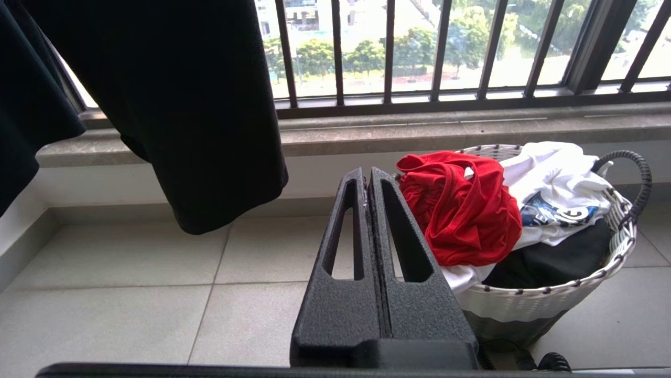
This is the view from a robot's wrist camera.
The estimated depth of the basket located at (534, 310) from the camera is 0.515 m.
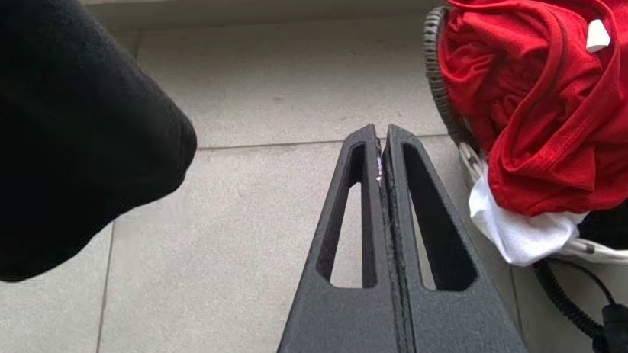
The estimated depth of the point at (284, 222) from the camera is 0.774 m.
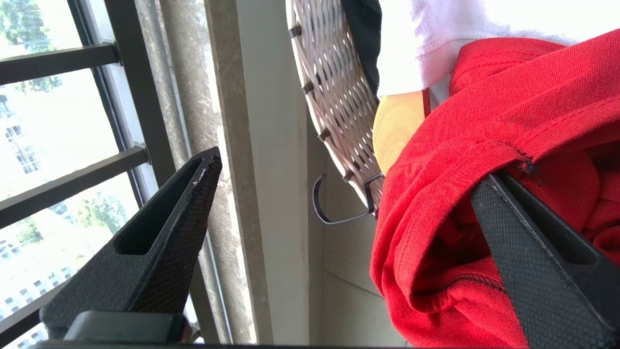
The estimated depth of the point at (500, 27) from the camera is 0.187 m.
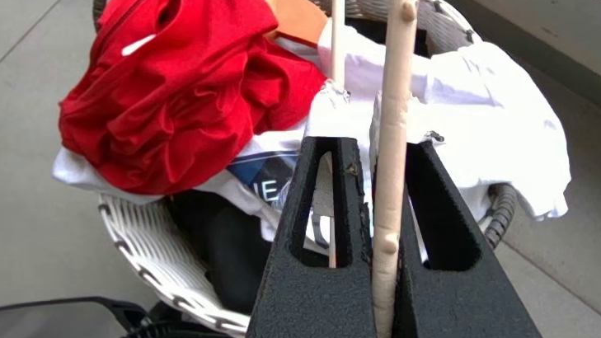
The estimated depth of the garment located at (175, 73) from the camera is 0.393 m.
